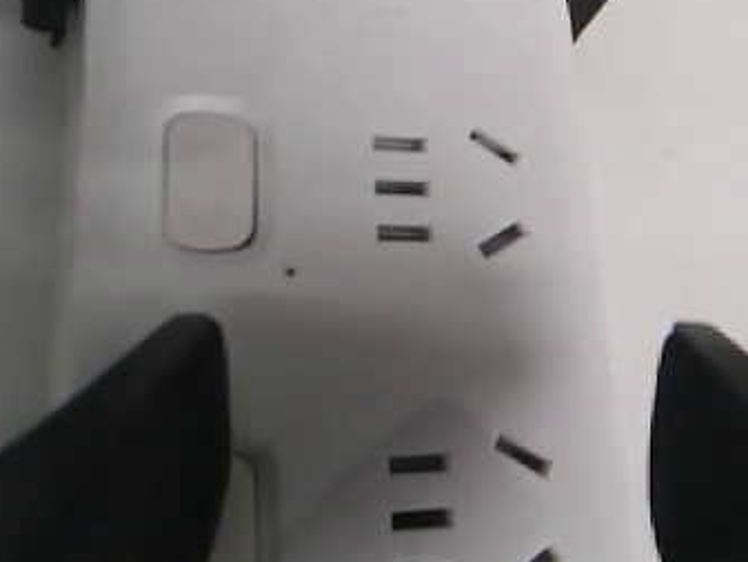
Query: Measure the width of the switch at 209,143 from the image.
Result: 1.1 centimeters.
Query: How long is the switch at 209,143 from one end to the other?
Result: 1.9 centimeters.
